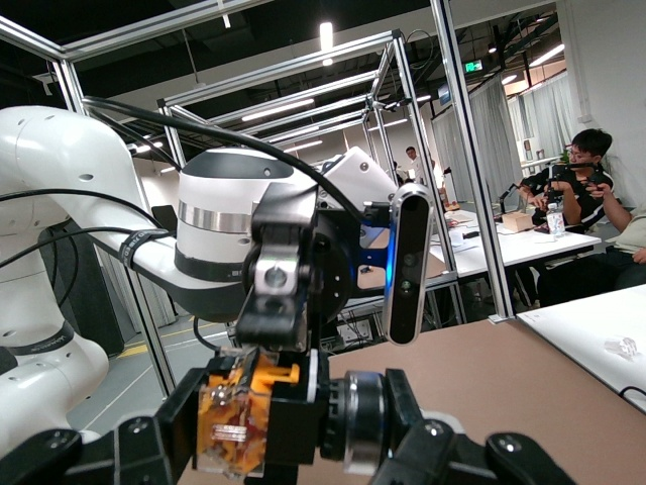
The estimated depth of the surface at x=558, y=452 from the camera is 67.1 cm.
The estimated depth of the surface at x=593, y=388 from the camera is 80.7 cm.
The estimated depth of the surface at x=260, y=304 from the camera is 14.7 cm.
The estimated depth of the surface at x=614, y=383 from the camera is 80.8 cm.
